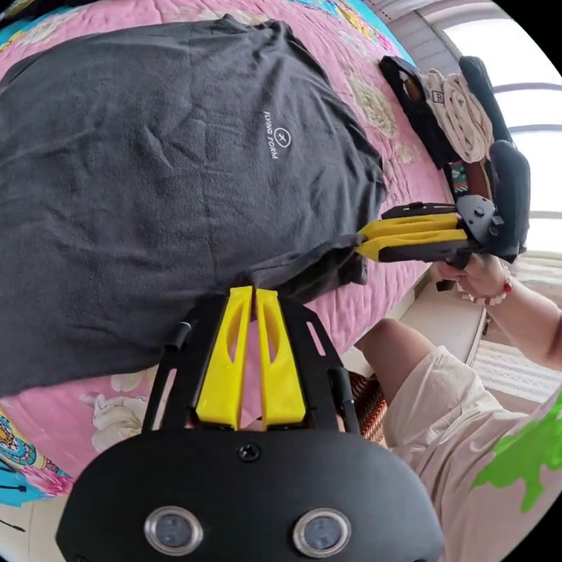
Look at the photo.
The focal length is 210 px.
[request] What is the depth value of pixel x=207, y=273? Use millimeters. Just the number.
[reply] 188
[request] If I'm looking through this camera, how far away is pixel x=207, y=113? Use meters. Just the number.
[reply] 0.18
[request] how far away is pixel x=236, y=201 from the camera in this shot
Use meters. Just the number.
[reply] 0.20
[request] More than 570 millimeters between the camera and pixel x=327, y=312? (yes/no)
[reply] No
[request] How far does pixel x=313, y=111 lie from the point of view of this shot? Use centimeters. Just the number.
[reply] 27
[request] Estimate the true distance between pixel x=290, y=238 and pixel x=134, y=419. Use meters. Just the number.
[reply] 0.27
